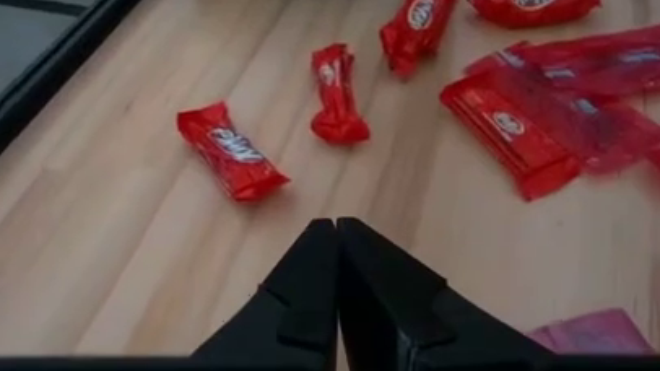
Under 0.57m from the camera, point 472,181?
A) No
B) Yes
B) Yes
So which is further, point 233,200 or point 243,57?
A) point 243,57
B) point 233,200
A) point 243,57
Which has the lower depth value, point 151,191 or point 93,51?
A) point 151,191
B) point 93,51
A) point 151,191
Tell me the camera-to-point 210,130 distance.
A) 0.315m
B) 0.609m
A) 0.315m
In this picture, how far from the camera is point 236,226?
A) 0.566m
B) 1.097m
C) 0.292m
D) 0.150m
C) 0.292m
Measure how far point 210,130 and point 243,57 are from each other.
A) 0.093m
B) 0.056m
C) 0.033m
A) 0.093m
